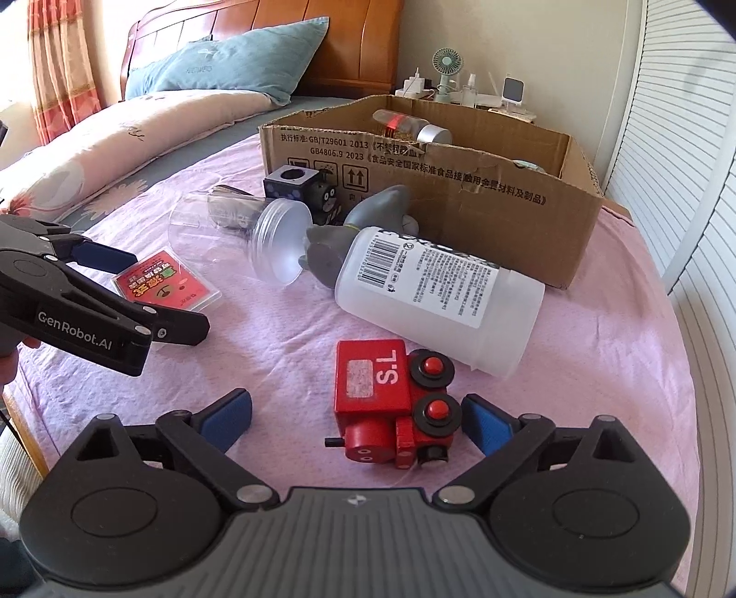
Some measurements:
The camera sees the white bottle at (437, 299) at a depth of 13.0cm.
The camera's distance to the red toy train at (391, 406) comes out to 12.3cm.
The z-distance from the camera to the point at (301, 412) is 15.1cm.
Along the camera's viewing axis, the point at (510, 196) is 18.2cm out.
The 3D distance between the red toy train at (391, 406) and the white bottle at (437, 299) comes to 4.4cm.
In this image, the depth of the point at (493, 318) is roughly 12.3cm.
